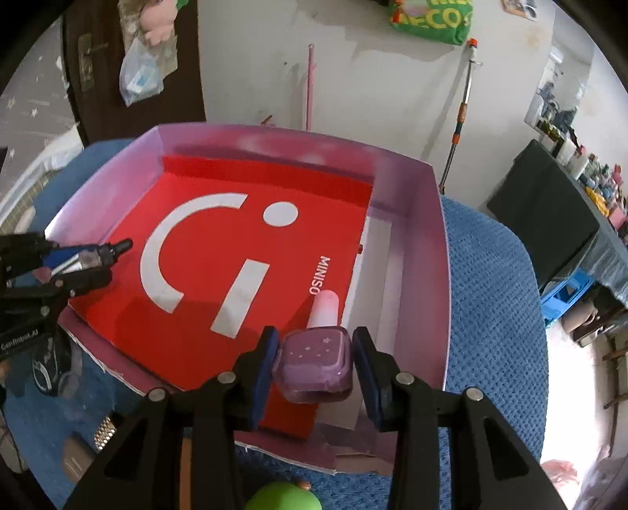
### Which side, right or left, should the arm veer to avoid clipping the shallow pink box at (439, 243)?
left

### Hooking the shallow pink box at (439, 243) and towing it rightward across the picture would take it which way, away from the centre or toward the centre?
away from the centre

